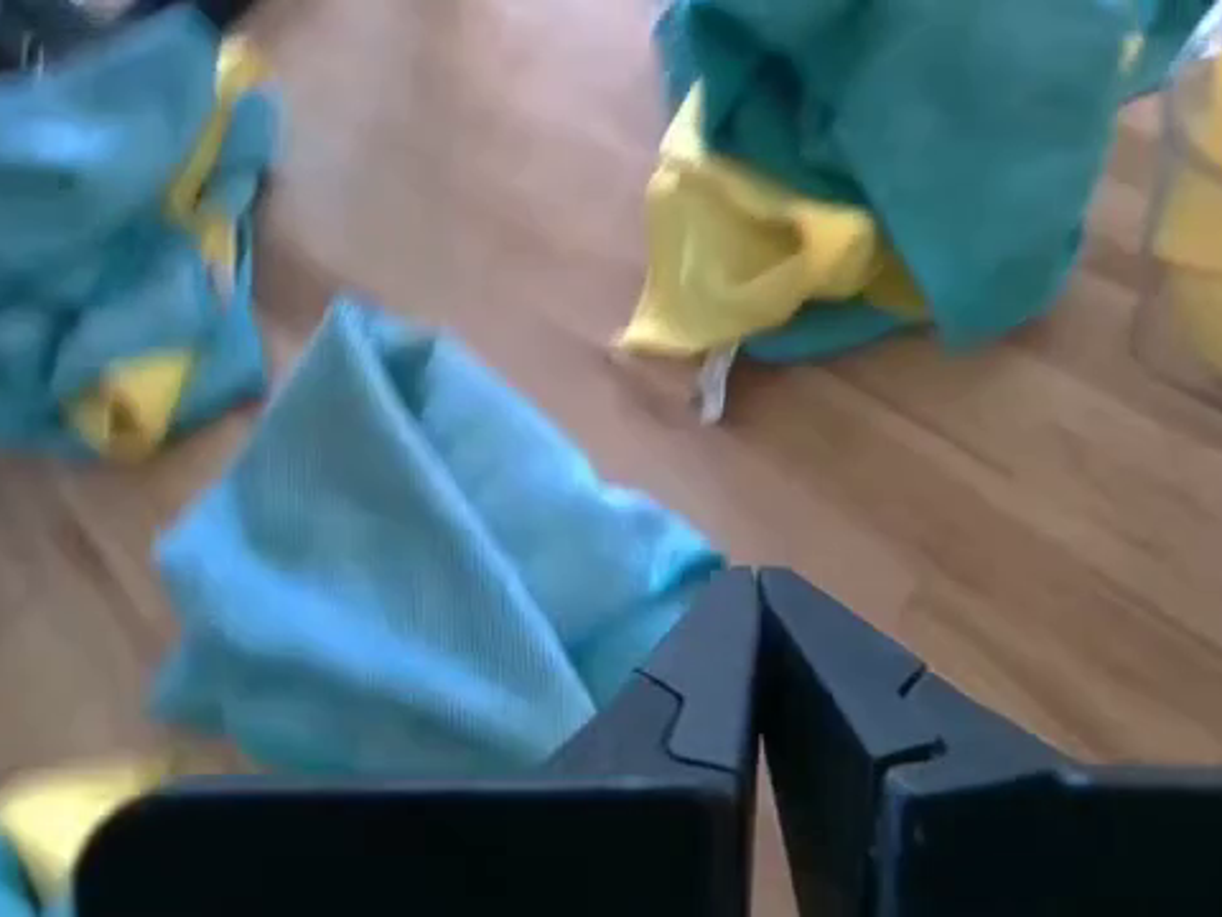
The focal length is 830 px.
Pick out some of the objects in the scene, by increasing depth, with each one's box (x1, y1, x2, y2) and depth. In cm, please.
- light blue cloth: [155, 301, 723, 774], 27.9 cm
- teal cloth: [657, 0, 1207, 362], 28.5 cm
- yellow cloth: [619, 87, 929, 357], 31.7 cm
- yellow cloth: [69, 38, 267, 461], 39.6 cm

